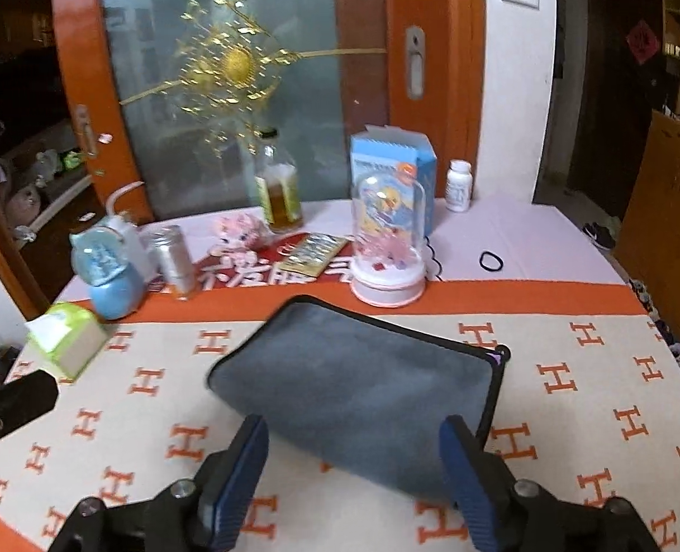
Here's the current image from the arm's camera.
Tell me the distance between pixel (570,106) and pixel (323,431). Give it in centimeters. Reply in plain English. The Euclidean distance from pixel (570,106) to pixel (323,431) measures 345.4 cm.
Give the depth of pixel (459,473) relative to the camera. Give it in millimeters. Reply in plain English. In this image, the depth of pixel (459,473) is roughly 83 mm.
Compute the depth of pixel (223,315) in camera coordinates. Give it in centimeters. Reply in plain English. In camera coordinates, pixel (223,315) has a depth of 46.7 cm.
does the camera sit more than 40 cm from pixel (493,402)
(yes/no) No.
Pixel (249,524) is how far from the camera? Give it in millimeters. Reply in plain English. The depth of pixel (249,524) is 239 mm.
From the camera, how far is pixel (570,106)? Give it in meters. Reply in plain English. Looking through the camera, pixel (570,106) is about 2.357 m away.
